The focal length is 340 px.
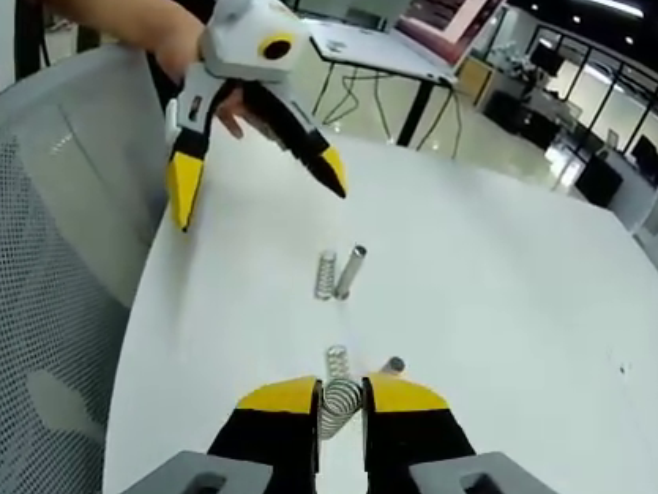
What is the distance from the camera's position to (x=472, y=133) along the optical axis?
348.5 cm

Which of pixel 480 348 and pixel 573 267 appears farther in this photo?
pixel 573 267

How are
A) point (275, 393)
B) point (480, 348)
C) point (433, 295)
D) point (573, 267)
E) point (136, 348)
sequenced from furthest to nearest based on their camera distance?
point (573, 267)
point (433, 295)
point (480, 348)
point (136, 348)
point (275, 393)

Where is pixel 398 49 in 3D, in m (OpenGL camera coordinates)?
(0.148, 0.418, -0.612)

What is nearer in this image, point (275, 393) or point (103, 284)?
point (275, 393)

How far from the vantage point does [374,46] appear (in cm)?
58.0

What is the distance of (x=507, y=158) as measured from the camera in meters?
3.20

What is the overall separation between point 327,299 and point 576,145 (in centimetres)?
537.3

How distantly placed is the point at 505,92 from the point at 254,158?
4.85 metres

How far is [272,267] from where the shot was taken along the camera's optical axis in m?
0.31

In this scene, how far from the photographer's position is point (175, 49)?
0.748 ft

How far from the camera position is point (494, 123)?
413.4cm

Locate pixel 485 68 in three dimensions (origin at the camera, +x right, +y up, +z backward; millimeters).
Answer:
(2216, 2503, -3872)

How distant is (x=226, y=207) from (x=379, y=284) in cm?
18.3

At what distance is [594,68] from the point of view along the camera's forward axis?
3.36 m

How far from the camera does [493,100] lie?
4.03 m

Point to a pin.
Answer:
[392, 366]

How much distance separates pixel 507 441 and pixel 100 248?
0.40 meters
